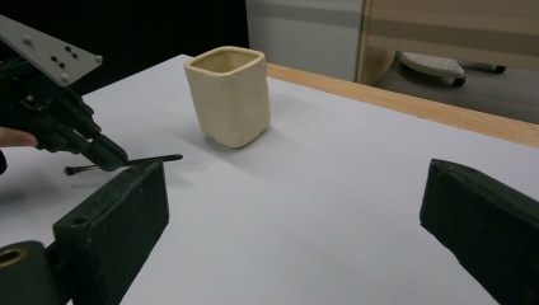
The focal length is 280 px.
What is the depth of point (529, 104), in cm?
144.8
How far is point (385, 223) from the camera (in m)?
0.262
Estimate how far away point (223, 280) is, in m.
0.232
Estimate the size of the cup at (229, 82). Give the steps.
True size ≈ 13.4 cm
Endpoints: (220, 47), (246, 144)
Size in the image = √((246 − 220)² + (144 − 47)²) = 100 px
